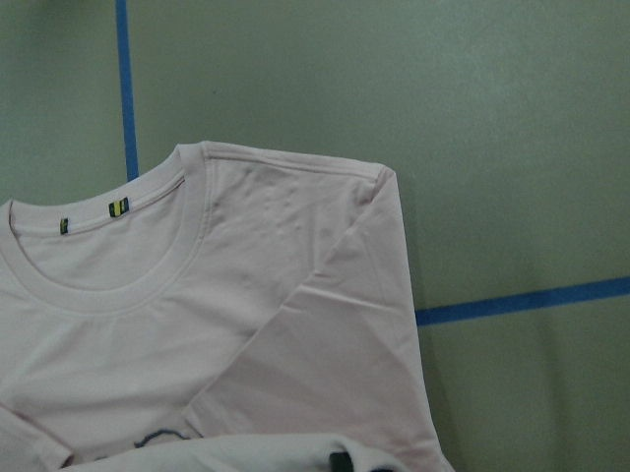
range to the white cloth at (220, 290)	31.4 cm
